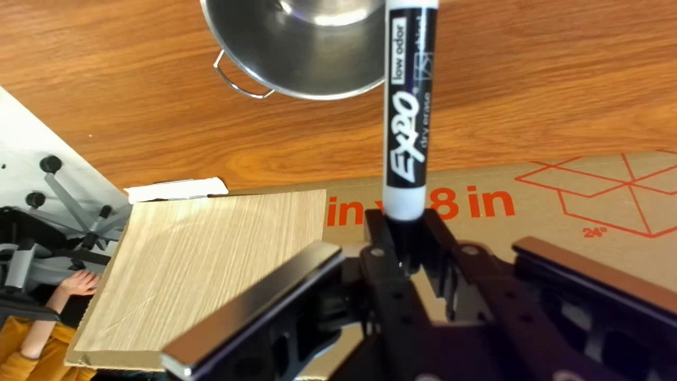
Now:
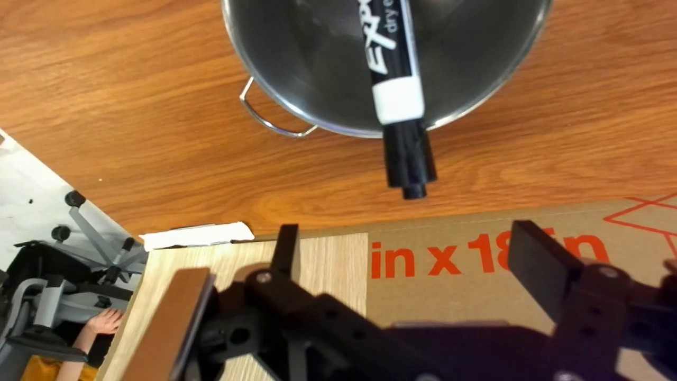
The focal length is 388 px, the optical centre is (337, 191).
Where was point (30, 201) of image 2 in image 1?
[3, 166]
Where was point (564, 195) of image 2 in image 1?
[484, 158]
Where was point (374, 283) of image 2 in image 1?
[328, 229]
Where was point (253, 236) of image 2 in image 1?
[227, 190]
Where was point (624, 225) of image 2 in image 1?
[529, 184]
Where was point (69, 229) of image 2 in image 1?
[44, 196]
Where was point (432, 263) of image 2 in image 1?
hidden
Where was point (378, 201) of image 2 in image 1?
[334, 160]
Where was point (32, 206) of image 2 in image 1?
[5, 171]
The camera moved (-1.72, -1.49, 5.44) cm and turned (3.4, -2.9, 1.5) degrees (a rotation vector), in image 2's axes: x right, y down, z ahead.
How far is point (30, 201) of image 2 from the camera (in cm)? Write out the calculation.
In image 1: (3, 166)
Lens distortion: small
Without the rotation = (3, 166) rotated by (-3.4, 2.9, -1.5) degrees = (36, 198)
Parallax in x = 36 - 30 = 6 px, too small to triangulate
Estimated depth ≈ 174.9 cm
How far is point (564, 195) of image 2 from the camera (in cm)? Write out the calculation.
In image 1: (484, 158)
Lens distortion: small
Without the rotation = (484, 158) rotated by (-3.4, 2.9, -1.5) degrees = (506, 177)
Parallax in x = 506 - 564 = -58 px
Pixels from centre = 506 - 337 = 169 px
Depth = (focal length × move right - pixels from centre × move ahead) / parallax = (388 × (-1.72) - 169 × 5.44) / (-58) = (-667.36 - 919.36) / (-58) = -1586.72 / (-58) = 27.4 cm
